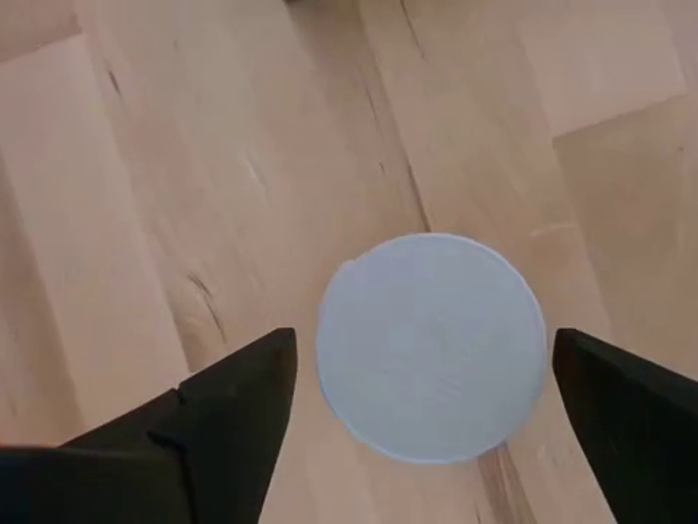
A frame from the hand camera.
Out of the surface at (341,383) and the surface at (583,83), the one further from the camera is the surface at (583,83).
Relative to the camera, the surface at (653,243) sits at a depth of 5.7 inches.
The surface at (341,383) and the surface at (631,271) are 4.3 inches apart.
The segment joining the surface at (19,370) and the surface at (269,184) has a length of 4.3 inches.
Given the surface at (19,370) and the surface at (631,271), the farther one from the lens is the surface at (19,370).
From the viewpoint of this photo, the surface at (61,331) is 6.7 inches away.
